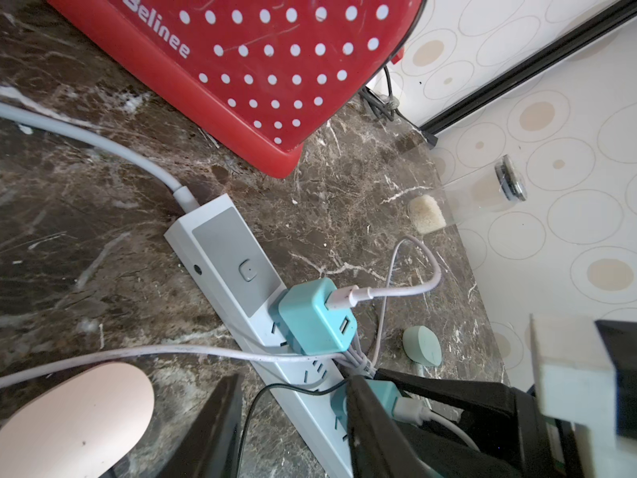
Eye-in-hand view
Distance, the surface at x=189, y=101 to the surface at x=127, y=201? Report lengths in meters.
Looks like 0.083 m.
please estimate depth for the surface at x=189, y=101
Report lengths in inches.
7.6 in from the camera.
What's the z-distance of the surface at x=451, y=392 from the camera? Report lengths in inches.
7.0 in or so.
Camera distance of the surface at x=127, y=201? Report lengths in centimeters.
Looks like 16.5 cm.
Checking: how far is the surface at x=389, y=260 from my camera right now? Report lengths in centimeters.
39.9 cm.
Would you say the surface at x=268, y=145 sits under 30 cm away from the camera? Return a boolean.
true
